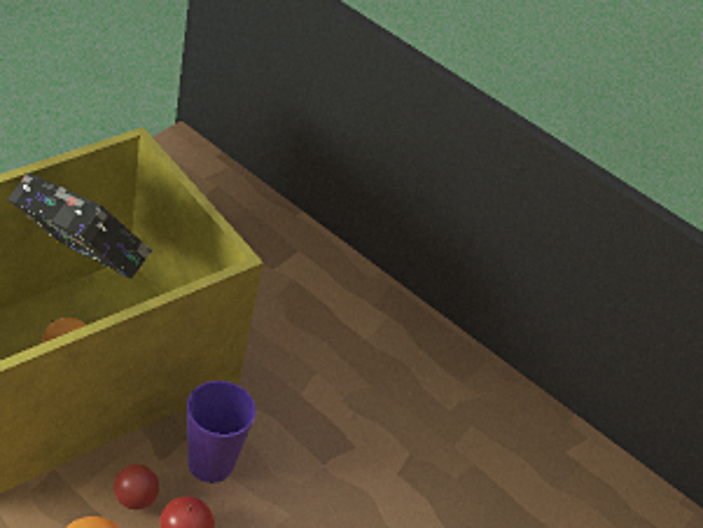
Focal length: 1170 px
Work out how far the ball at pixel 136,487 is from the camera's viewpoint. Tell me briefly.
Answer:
I'd say 1.28 meters.
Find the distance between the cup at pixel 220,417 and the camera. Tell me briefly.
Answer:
Roughly 1.36 meters from the viewpoint.
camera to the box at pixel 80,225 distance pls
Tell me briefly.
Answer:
Roughly 1.24 meters.
